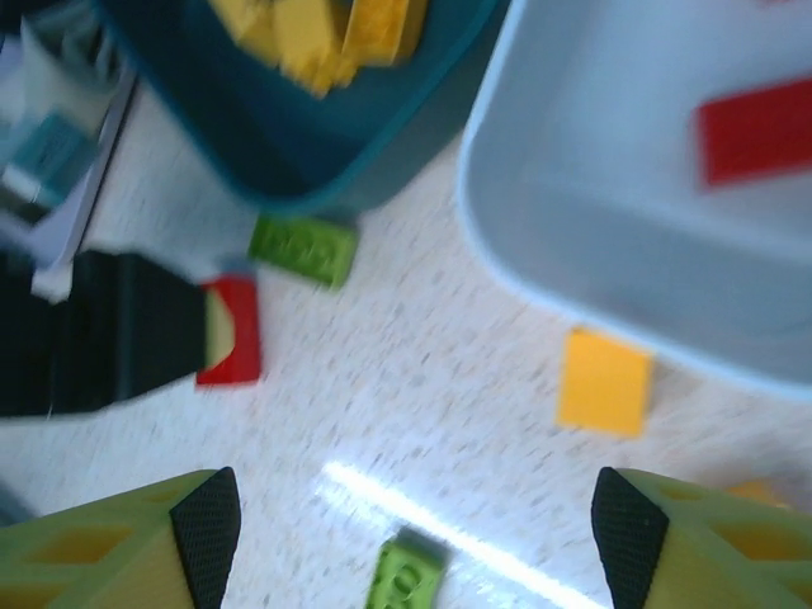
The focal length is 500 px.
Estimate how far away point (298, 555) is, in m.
0.28
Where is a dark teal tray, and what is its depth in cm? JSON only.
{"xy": [300, 155], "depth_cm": 29.0}
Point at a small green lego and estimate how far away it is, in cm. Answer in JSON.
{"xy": [306, 246], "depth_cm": 27.3}
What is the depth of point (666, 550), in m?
0.07
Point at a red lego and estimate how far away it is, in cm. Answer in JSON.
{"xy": [756, 133], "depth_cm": 18.2}
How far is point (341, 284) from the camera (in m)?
0.27
